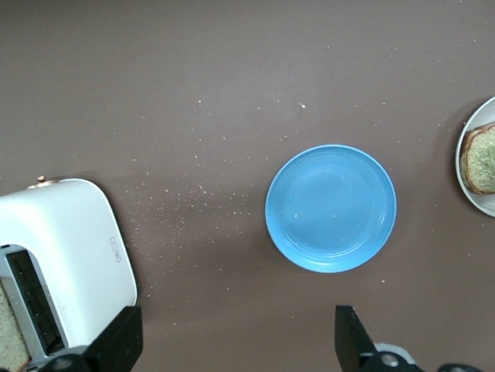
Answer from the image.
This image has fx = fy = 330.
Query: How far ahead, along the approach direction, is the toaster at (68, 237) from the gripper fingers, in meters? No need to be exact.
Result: 0.22 meters
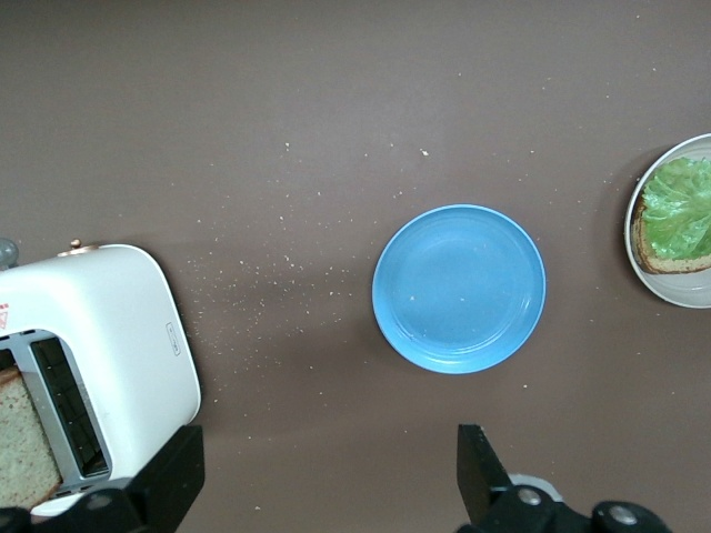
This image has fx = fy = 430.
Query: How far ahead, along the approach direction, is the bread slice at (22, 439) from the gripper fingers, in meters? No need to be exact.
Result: 0.18 meters
